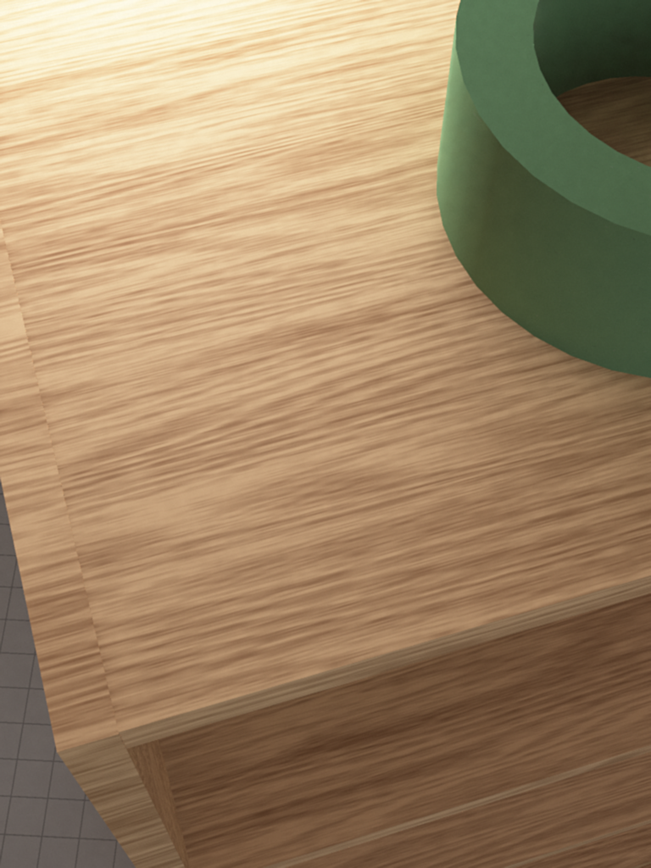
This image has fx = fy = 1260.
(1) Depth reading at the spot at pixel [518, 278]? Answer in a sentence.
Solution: Its depth is about 0.279 meters.
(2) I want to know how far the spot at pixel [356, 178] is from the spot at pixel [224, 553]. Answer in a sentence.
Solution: It's about 0.105 meters.
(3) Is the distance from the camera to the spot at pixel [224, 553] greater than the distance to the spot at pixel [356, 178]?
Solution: No.
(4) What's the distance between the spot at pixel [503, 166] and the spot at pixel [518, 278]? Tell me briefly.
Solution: About 0.030 meters, straight-line.
